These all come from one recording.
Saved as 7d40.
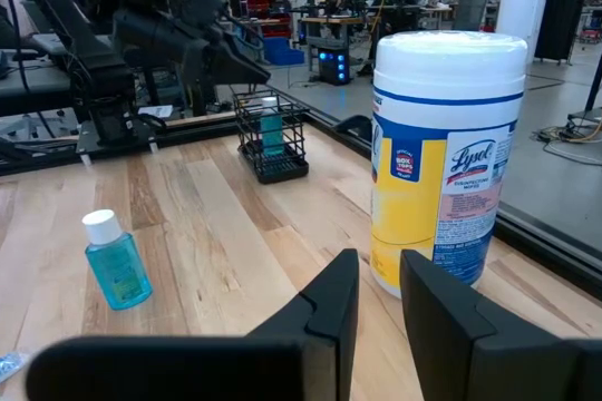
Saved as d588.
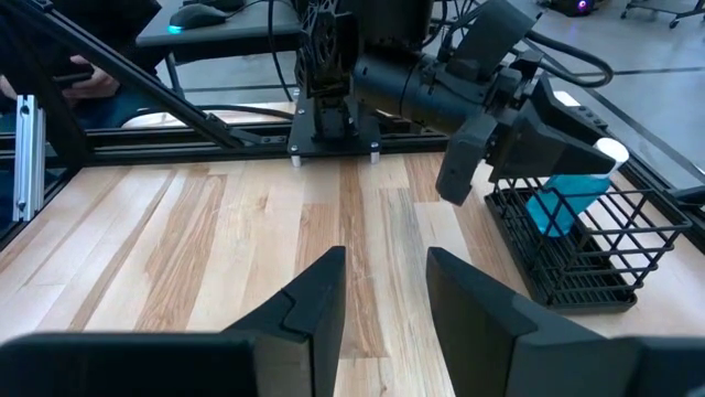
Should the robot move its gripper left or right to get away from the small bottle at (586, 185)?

Left

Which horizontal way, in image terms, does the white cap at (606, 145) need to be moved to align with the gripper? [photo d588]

Left

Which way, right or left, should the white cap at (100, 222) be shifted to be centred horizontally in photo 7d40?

Right

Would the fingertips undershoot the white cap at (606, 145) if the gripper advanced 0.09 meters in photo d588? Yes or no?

Yes

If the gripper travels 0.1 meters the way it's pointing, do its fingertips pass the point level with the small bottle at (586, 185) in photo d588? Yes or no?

No

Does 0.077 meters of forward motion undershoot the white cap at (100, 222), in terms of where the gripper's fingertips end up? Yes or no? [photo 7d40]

Yes

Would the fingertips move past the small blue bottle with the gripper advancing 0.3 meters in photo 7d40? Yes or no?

Yes

